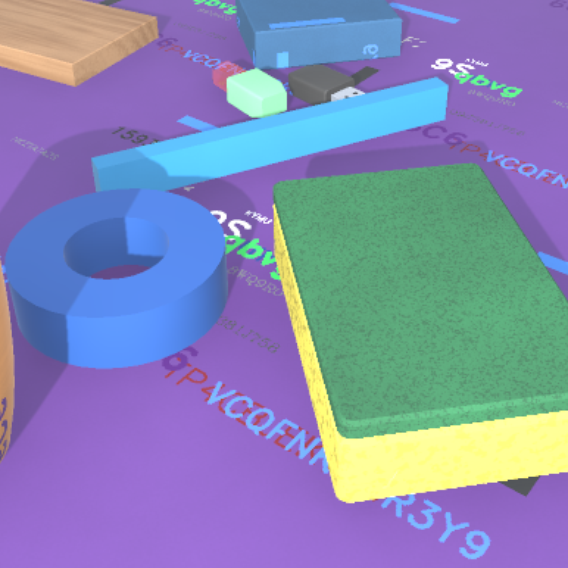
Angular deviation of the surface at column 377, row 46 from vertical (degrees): 0°
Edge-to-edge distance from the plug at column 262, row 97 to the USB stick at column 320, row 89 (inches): 0.3 inches
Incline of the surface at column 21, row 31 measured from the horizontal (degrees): 0°
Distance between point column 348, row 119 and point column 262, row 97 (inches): 1.6 inches
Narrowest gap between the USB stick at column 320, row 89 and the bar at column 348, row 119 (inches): 0.4 inches
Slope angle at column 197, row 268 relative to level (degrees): 0°
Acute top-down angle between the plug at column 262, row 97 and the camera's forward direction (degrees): 36°
